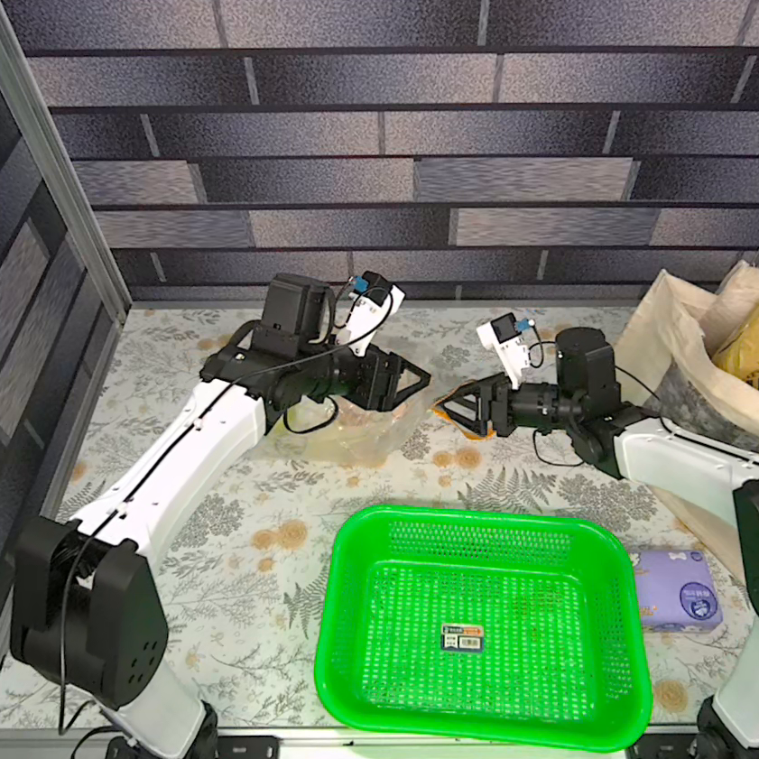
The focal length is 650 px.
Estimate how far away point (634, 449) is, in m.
0.67
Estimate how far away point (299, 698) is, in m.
0.81
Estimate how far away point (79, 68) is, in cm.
91.9
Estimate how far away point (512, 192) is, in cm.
109.7
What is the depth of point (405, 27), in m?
0.89
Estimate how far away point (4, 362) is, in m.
0.92
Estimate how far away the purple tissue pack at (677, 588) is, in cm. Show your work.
Edge pixels: (677, 550), (677, 626)
True size ≈ 9.6 cm
Size in the image = 626 - 550 = 76 px
Depth = focal length * true size / size in the image = 650 * 9.6 / 76 = 82.1 cm
